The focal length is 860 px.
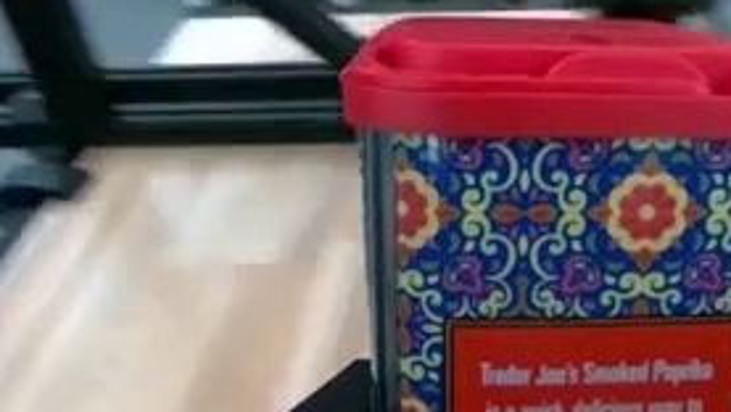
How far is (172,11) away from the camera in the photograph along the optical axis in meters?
2.661

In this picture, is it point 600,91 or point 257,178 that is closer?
point 600,91

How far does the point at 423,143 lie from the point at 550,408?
0.088 feet

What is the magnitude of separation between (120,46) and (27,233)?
2093mm

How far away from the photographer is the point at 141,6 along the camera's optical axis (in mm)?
2725

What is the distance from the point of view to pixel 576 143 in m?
0.070

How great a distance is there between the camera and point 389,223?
0.248 ft

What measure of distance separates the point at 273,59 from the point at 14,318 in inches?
10.70

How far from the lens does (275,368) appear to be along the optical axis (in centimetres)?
41.5

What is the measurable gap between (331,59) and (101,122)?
169 millimetres

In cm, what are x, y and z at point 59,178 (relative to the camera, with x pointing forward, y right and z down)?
(57.1, -18.9, -1.6)

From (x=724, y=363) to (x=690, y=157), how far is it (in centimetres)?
2.0

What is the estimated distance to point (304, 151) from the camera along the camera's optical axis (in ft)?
1.848

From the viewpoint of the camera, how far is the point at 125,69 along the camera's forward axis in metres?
0.642

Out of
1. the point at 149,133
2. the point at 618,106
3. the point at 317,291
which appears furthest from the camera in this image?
the point at 149,133

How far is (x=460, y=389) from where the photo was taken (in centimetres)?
7.7

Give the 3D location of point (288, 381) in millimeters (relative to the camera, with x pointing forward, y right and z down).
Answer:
(407, -35, 83)

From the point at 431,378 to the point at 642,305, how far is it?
2.0cm

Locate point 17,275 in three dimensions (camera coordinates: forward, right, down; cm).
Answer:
(50.6, -19.2, 4.0)

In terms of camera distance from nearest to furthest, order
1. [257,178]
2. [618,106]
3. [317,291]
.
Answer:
[618,106], [317,291], [257,178]

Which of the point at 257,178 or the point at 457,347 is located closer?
the point at 457,347

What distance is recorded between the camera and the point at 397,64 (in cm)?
8.0
